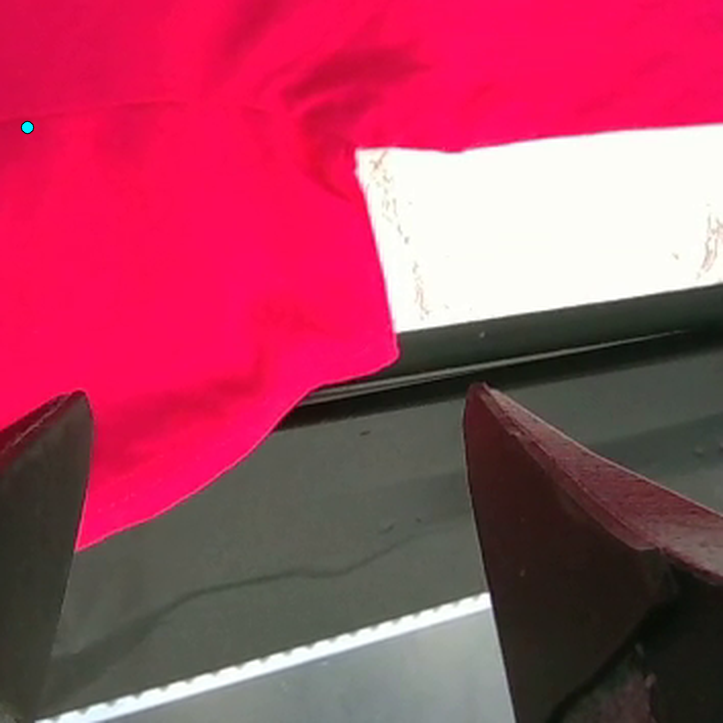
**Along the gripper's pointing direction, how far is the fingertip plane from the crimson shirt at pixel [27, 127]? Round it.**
approx. 0.09 meters

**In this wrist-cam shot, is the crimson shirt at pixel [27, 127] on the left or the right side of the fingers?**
left

